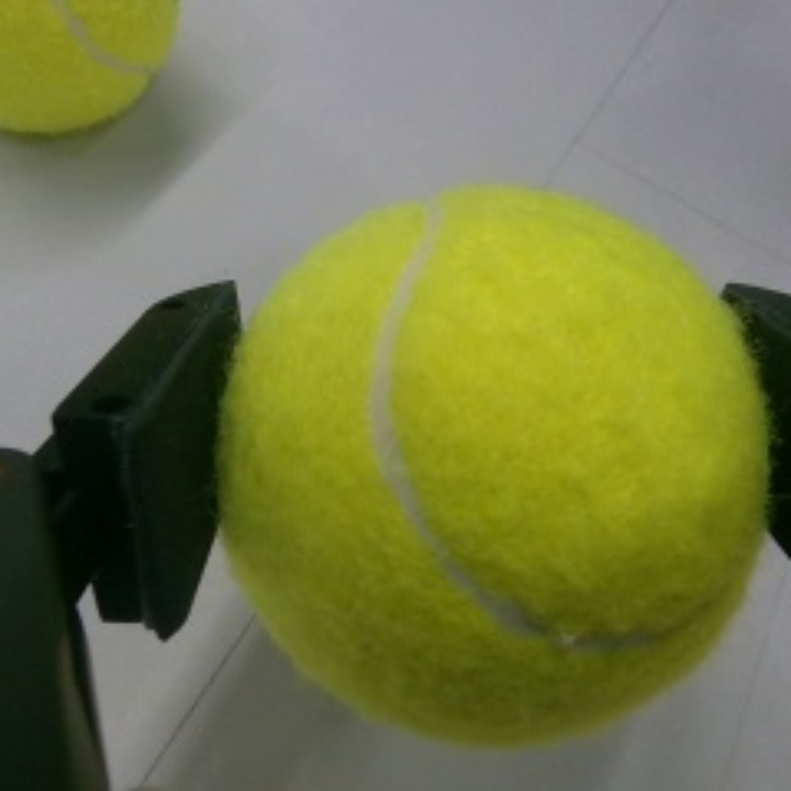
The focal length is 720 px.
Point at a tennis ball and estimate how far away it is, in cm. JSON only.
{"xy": [492, 436], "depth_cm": 7.1}
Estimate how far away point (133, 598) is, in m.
0.08
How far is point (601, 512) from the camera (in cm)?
7.0
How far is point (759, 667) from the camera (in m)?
0.14
